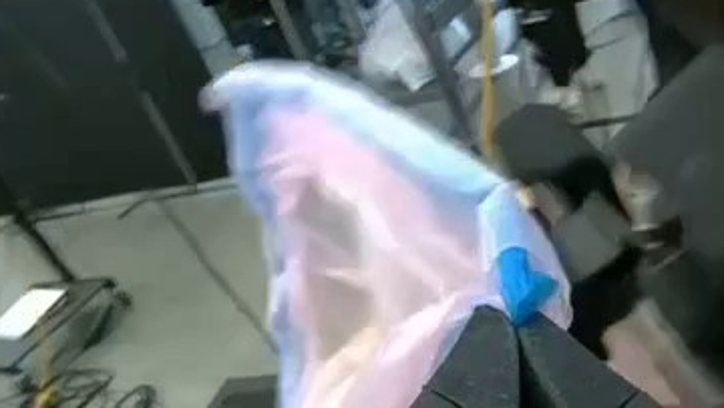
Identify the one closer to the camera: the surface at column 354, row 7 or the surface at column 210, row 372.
The surface at column 210, row 372.

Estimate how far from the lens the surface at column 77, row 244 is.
About 4.01 m.

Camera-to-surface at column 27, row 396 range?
About 2.62 m.

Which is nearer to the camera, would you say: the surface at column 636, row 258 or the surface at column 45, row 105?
The surface at column 636, row 258.

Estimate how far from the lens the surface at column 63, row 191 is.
About 4.08 m.

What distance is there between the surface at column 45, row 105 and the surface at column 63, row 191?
About 0.56 m.

